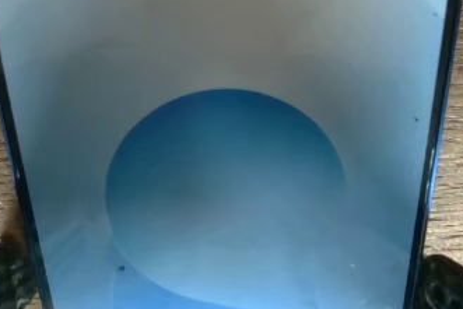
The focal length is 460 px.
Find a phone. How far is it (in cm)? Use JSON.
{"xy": [220, 38], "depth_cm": 7.2}
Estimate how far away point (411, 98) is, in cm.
7.6
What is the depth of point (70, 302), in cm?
9.1
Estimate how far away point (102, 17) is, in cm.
7.1
